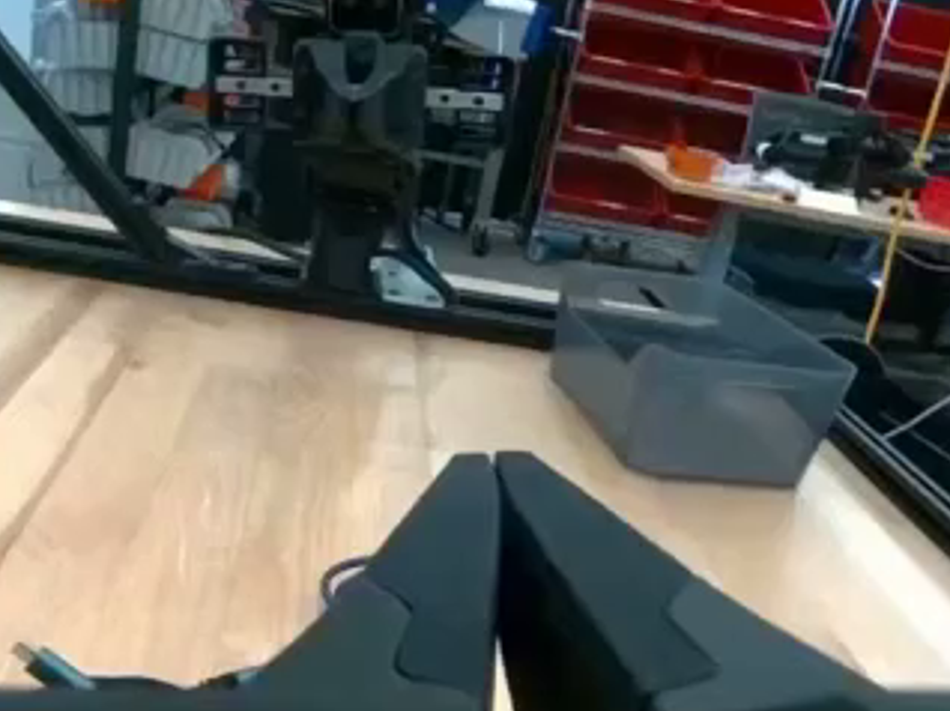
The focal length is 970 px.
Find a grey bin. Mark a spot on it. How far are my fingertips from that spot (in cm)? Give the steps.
Where the fingertips would meet: pixel (484, 488), depth ≈ 10.9 cm
Grey bin: pixel (697, 377), depth ≈ 55.1 cm
Ahead = object depth - fingertip depth = 55.1 - 10.9 = 44.2 cm
Right of the fingertips ≈ 16.4 cm
Down from the fingertips ≈ 1.2 cm
Distance = √(ahead² + right² + down²) = √(44.2² + 16.4² + 1.2²) = 47.2 cm
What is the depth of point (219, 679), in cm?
33.3
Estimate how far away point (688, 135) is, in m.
4.139
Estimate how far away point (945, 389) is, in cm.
304.1
